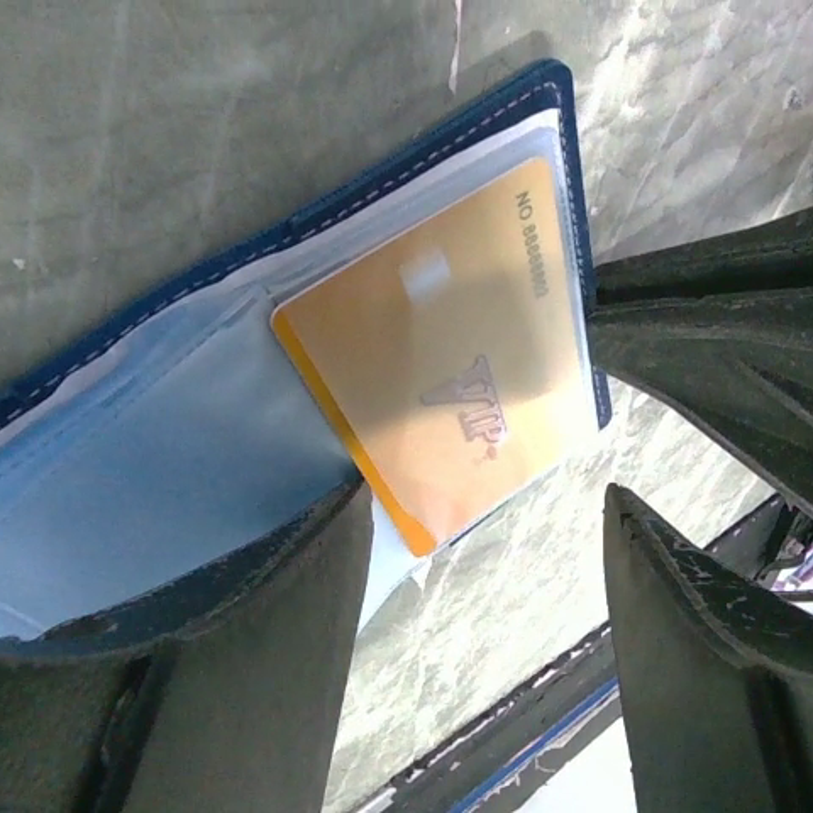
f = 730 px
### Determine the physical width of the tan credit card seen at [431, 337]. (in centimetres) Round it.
6

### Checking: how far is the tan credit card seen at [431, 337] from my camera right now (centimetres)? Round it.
14

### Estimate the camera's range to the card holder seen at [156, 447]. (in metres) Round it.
0.12

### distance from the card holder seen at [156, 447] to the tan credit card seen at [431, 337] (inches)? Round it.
2

